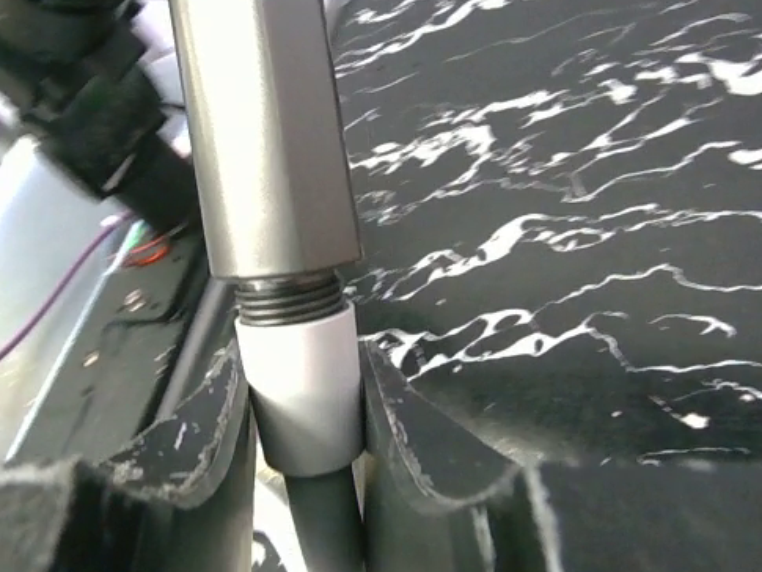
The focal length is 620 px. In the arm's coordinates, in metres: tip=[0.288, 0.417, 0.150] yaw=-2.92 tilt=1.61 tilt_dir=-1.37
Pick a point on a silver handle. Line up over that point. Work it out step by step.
Silver handle: pixel (252, 80)
Spot straight below the gripper: (500, 516)
Error right in the picture ~ 0.027 m, after correcting for the viewing angle (in raw pixels, the point is left of the landing spot)
Error up in the picture ~ 0.003 m
Picture right, in the arm's axes = (cos(yaw), sin(yaw)) = (cos(-2.92), sin(-2.92)) = (-0.976, -0.220)
Picture up, in the arm's axes = (-sin(yaw), cos(yaw)) = (0.220, -0.976)
Move = error right * picture right + error up * picture up = 0.027 * (-0.976, -0.220) + 0.003 * (0.220, -0.976) = (-0.026, -0.009) m
New position = tip + move = (0.288, 0.417) + (-0.026, -0.009) = (0.262, 0.408) m
Distance to move = sqrt((-0.026)**2 + (-0.009)**2) = 0.028 m
Already lined up (within 0.02 m)? 0.028 >= 0.02, so no
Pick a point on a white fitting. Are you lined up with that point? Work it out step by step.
White fitting: pixel (302, 379)
Spot straight below the gripper: (500, 516)
Error right in the picture ~ 0.014 m, after correcting for the viewing angle (in raw pixels, the point is left of the landing spot)
Error up in the picture ~ -0.029 m, after correcting for the viewing angle (in raw pixels, the point is above the landing spot)
Picture right, in the arm's axes = (cos(yaw), sin(yaw)) = (cos(-2.92), sin(-2.92)) = (-0.976, -0.220)
Picture up, in the arm's axes = (-sin(yaw), cos(yaw)) = (0.220, -0.976)
Move = error right * picture right + error up * picture up = 0.014 * (-0.976, -0.220) + (-0.029) * (0.220, -0.976) = (-0.020, 0.025) m
New position = tip + move = (0.288, 0.417) + (-0.020, 0.025) = (0.268, 0.442) m
Distance to move = sqrt((-0.020)**2 + 0.025**2) = 0.032 m
Lined up (within 0.02 m)? 0.032 >= 0.02, so no
